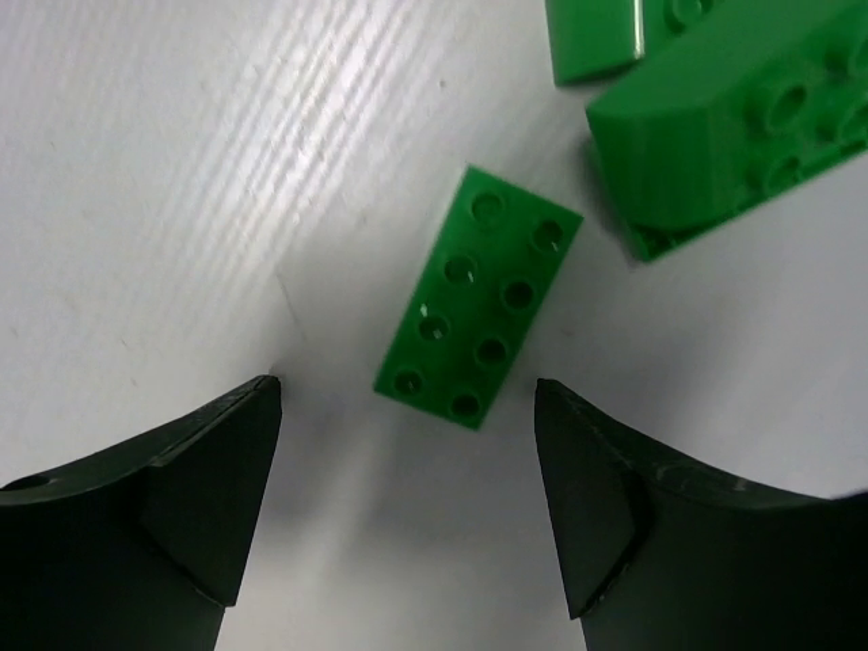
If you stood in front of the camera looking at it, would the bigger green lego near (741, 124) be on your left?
Yes
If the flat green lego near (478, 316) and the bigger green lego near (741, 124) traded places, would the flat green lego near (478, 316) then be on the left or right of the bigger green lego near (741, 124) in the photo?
Right
